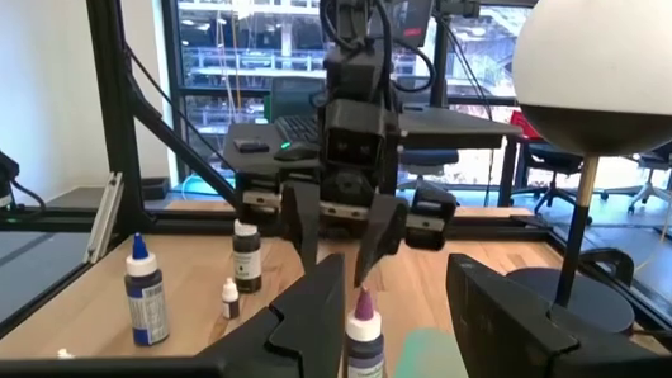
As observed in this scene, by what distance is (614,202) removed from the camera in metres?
3.498

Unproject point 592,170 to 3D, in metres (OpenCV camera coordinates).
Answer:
(0.286, -0.021, 0.441)

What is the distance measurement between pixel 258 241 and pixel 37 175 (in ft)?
10.823

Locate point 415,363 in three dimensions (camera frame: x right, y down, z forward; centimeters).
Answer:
(7.1, 15.5, 35.7)

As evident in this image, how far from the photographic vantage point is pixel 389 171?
37.2 cm

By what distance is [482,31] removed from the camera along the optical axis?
3298mm

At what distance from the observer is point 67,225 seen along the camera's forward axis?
0.727 m

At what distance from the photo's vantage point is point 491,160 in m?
3.272

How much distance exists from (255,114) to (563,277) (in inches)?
131.87

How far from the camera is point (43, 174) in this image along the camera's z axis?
3154 mm

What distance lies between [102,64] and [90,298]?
346mm

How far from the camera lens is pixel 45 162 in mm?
3154

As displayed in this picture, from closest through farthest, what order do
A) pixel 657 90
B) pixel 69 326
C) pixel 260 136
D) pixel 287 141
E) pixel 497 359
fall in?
pixel 497 359 < pixel 657 90 < pixel 69 326 < pixel 287 141 < pixel 260 136

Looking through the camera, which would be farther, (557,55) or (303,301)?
(557,55)

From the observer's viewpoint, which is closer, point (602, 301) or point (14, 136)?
point (602, 301)

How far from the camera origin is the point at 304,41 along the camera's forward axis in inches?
135.50

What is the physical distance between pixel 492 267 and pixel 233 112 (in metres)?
3.223
